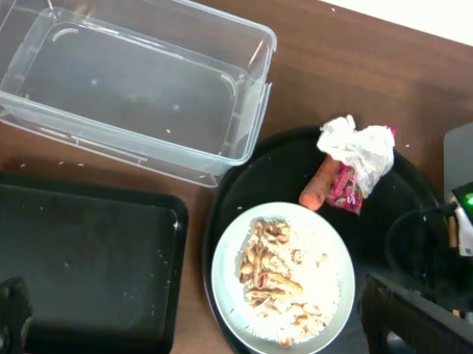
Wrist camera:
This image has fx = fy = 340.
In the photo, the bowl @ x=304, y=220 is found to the right of the gripper.
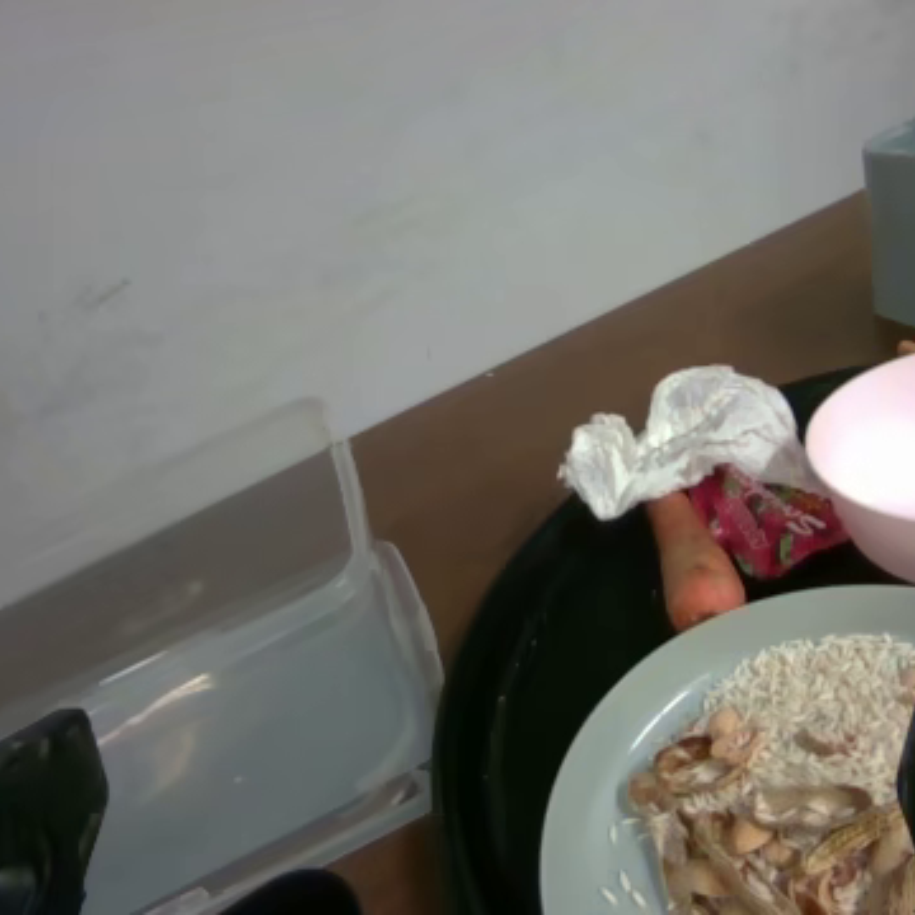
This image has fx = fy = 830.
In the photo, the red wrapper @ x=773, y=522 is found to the right of the gripper.
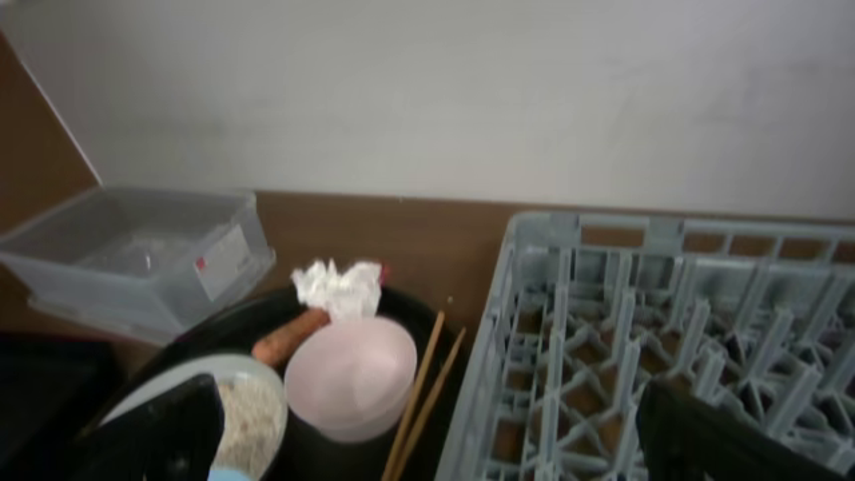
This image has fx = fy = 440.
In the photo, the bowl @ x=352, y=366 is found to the left of the gripper.
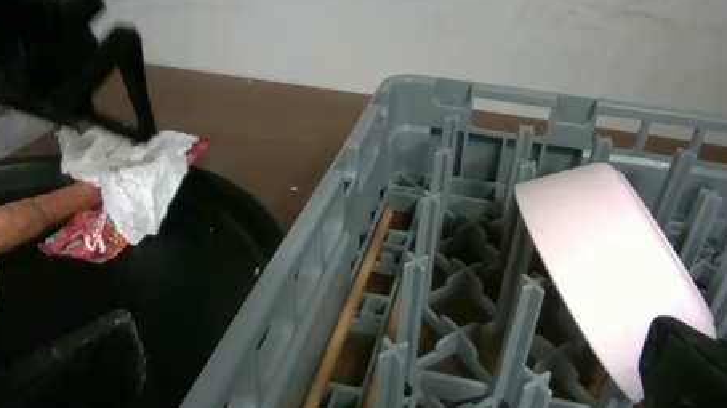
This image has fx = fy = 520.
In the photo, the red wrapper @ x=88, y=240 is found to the left of the gripper.
